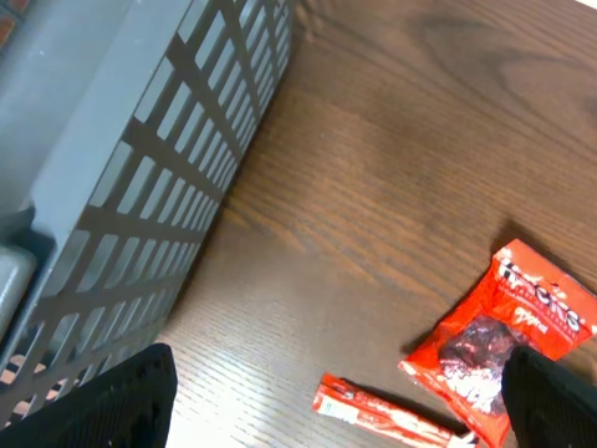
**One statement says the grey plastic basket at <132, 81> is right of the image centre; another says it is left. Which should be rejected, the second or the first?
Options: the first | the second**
the first

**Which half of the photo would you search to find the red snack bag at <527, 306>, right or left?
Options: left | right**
right

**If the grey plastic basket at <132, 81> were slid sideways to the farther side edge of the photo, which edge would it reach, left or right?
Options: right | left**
right

